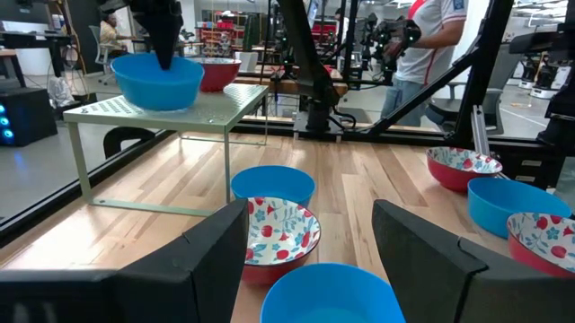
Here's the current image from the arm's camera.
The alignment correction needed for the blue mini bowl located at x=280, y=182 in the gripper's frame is 26 mm left and 127 mm down.
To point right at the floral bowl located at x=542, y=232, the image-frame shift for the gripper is down.
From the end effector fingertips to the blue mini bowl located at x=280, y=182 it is 346 mm.
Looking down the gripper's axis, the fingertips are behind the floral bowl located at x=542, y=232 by 197 mm.
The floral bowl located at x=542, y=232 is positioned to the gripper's right.
